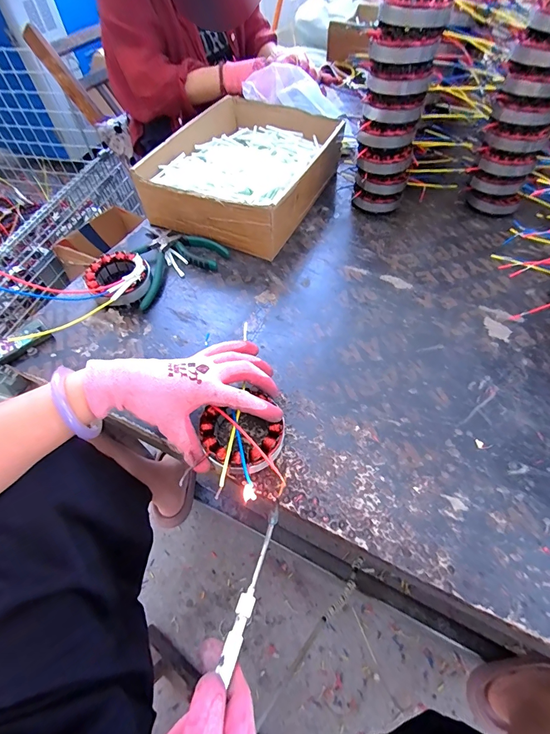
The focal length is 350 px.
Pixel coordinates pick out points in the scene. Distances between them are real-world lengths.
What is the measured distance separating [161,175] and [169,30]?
50.3 cm

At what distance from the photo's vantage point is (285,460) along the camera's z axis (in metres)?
0.366

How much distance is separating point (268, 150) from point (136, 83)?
1.538ft

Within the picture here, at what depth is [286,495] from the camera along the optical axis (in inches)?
13.63

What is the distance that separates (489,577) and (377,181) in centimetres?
54.6

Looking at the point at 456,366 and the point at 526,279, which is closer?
the point at 456,366

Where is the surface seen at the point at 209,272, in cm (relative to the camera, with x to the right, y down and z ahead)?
(-9.9, -14.2, 52.7)

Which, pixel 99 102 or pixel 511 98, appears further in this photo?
pixel 99 102

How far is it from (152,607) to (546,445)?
802 mm

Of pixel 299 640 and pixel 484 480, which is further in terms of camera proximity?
pixel 299 640

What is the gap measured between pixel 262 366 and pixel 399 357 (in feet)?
0.586

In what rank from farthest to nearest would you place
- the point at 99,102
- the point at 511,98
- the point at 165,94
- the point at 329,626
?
the point at 99,102
the point at 165,94
the point at 329,626
the point at 511,98

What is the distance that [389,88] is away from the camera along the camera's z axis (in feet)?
1.553

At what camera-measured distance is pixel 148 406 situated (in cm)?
31.9

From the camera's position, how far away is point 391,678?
67.7 centimetres

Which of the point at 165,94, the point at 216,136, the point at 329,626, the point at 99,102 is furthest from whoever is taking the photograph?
the point at 99,102

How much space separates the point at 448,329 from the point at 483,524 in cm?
24.3

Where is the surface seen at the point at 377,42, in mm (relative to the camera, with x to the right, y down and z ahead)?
(131, -418, 451)

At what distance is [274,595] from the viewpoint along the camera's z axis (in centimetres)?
77.2

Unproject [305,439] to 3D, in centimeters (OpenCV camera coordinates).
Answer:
(3.3, 7.8, 38.0)

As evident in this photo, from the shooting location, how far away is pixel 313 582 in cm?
78.0

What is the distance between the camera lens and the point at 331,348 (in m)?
0.453

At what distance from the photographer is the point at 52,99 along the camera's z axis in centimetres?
107.6
